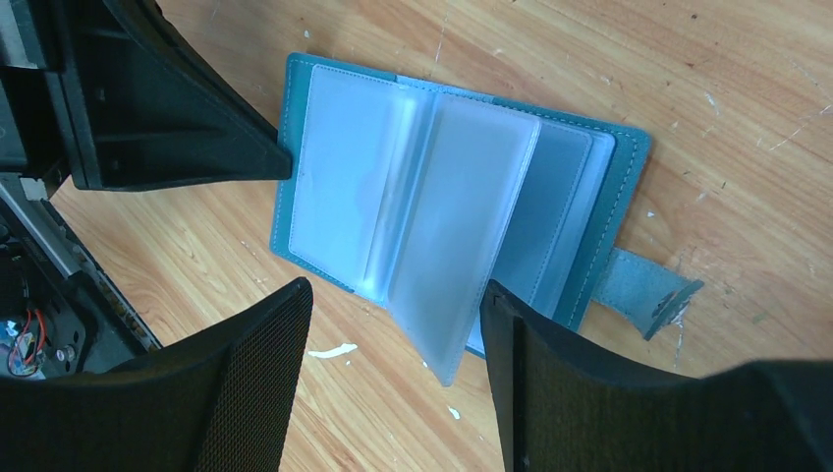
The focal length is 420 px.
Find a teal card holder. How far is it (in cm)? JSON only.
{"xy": [458, 187], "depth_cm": 14.7}
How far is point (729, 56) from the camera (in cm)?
13.2
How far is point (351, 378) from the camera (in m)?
0.221
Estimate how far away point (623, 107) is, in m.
0.147
